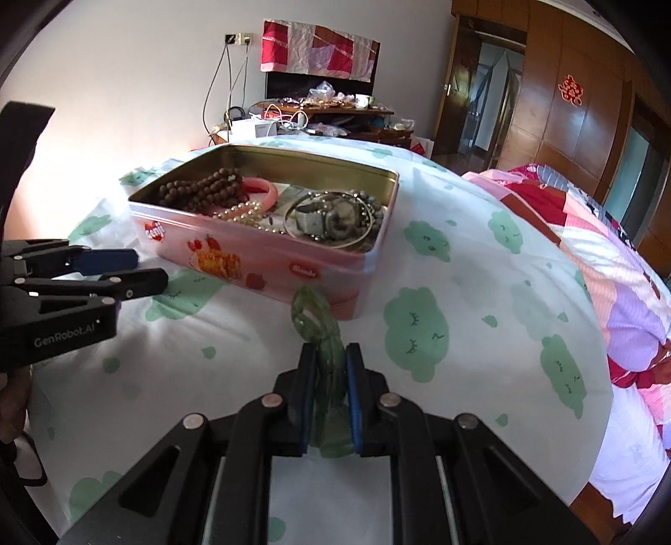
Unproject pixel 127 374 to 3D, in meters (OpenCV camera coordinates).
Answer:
(-0.109, 0.048, 0.102)

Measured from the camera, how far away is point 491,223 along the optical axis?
251 mm

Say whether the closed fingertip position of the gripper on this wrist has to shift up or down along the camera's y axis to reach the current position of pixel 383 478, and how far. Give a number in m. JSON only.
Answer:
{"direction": "down", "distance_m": 0.044}

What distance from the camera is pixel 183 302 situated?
145 millimetres

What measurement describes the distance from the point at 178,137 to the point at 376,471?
1.636m

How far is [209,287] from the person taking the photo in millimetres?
155

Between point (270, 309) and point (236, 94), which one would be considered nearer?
point (270, 309)

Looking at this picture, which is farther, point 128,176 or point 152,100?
point 152,100

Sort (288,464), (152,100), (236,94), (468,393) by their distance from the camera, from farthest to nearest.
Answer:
(236,94), (152,100), (468,393), (288,464)

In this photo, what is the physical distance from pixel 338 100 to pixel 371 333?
1.562m

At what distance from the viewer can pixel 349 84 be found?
1.403 meters

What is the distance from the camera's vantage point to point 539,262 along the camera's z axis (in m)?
0.203

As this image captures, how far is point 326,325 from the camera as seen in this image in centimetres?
12.0

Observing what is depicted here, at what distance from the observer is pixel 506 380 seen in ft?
0.387

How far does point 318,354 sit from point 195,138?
159.5cm

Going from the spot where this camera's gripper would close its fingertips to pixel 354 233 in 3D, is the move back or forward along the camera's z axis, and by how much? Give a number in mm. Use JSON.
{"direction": "forward", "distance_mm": 59}

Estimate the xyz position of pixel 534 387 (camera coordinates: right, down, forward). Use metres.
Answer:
(0.128, 0.063, 0.111)

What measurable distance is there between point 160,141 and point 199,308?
4.934 feet

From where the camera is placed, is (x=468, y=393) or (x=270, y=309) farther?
(x=270, y=309)

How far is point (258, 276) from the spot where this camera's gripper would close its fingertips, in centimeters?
6.1

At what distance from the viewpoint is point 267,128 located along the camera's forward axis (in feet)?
3.315

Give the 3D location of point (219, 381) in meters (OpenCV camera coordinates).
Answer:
(-0.053, 0.047, 0.114)

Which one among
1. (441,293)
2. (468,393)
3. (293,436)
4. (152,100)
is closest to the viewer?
(293,436)

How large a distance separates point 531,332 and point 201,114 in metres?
1.655

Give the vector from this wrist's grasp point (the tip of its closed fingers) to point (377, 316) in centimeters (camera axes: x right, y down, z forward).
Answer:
(2.9, -1.8, 2.3)

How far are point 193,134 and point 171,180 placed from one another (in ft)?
4.581

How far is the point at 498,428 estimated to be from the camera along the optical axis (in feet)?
0.314
